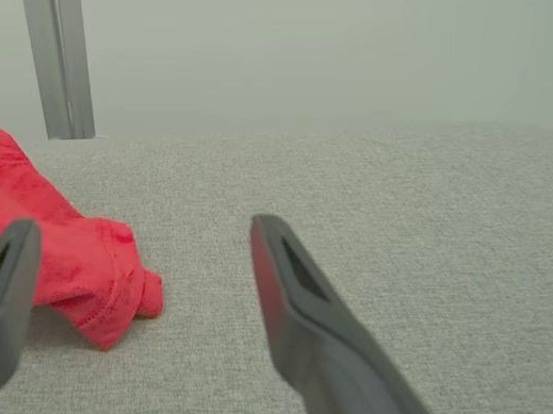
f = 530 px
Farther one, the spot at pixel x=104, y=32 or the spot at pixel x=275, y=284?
the spot at pixel x=104, y=32
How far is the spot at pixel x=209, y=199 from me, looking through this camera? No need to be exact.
0.37m
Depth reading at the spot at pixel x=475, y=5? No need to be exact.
0.76m
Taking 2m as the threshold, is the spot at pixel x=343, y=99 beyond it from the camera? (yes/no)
no
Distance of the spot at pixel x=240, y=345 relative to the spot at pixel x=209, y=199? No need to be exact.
0.13m
